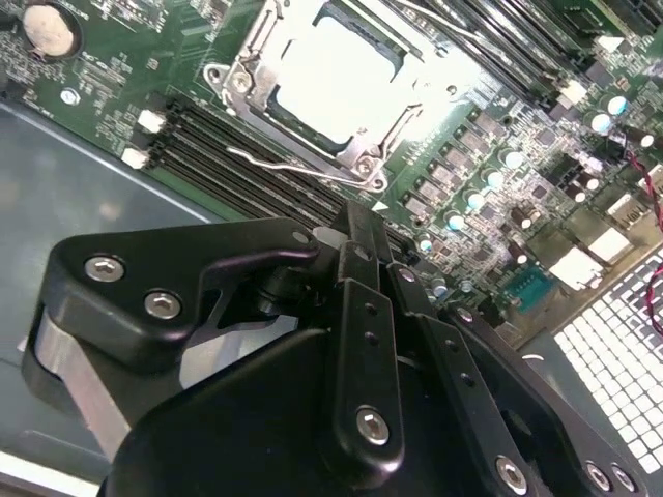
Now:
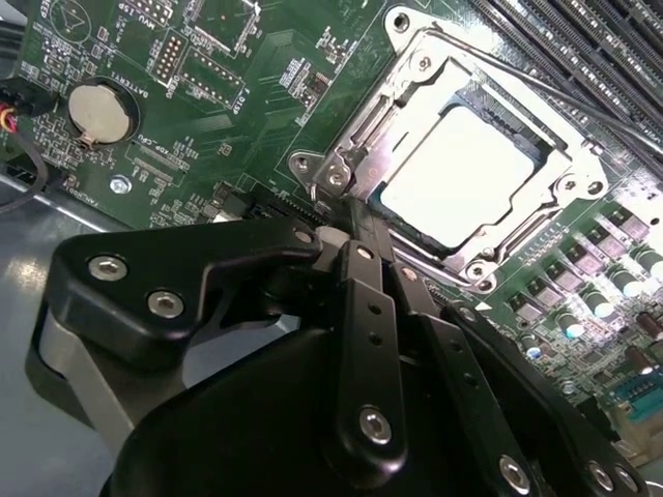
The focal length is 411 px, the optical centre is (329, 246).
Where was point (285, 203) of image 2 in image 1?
[204, 110]
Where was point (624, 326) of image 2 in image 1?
[502, 223]
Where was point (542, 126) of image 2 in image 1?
[400, 38]
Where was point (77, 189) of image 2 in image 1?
[35, 102]
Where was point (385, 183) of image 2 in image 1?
[279, 86]
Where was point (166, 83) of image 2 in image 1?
[101, 6]
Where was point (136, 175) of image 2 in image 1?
[82, 88]
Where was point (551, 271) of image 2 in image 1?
[430, 168]
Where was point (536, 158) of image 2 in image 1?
[397, 64]
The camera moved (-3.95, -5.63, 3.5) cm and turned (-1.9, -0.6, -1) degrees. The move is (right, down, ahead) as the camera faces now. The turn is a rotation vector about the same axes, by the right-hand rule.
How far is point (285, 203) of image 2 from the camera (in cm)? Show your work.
Same point in image 1: (204, 110)
Lens distortion: small
Corrected for the turn = (204, 110) rotated by (1.9, 0.6, 1) degrees = (210, 93)
Disparity in y = 93 - 203 = -110 px
Pixels from centre = 93 - 246 = -153 px
Depth = (focal length * move down - pixels from centre * move ahead) / disparity = (411 * (-5.63) - (-153) * 3.5) / (-110) = (-2313.93 - (-535.5)) / (-110) = -1778.43 / (-110) = 16.2 cm
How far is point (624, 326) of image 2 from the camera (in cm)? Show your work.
Same point in image 1: (502, 223)
Lens distortion: small
Corrected for the turn = (502, 223) rotated by (1.9, 0.6, 1) degrees = (508, 212)
Disparity in x = 508 - 624 = -116 px
Pixels from centre = 508 - 329 = 179 px
Depth = (focal length * move right - pixels from centre * move ahead) / disparity = (411 * (-3.95) - 179 * 3.5) / (-116) = (-1623.45 - 626.5) / (-116) = -2249.95 / (-116) = 19.4 cm
